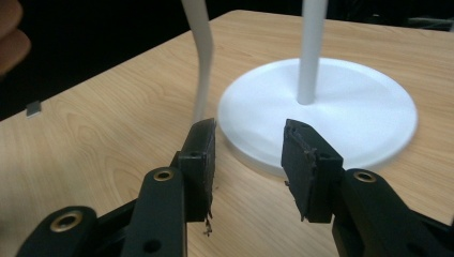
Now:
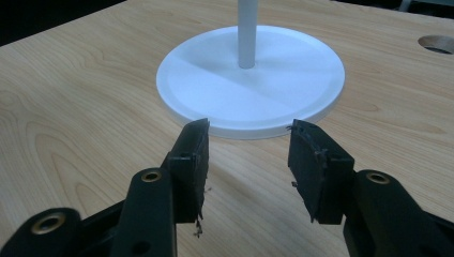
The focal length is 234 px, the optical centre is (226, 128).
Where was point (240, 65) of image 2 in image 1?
[298, 101]
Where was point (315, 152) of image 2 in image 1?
on the gripper
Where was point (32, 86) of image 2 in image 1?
[106, 121]
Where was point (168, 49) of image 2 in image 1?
[223, 84]
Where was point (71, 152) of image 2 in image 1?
hidden
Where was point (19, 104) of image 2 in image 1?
[97, 139]
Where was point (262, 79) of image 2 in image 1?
[324, 116]
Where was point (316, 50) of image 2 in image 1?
[378, 84]
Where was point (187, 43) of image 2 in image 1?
[243, 78]
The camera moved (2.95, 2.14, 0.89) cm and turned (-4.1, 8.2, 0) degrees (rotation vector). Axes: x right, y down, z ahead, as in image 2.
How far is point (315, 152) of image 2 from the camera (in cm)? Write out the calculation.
In image 1: it moves with the camera, so can't triangulate
Depth by eye ≈ 7.8 cm
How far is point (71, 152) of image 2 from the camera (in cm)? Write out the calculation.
In image 1: hidden, so can't triangulate
Depth by eye ≈ 21.1 cm
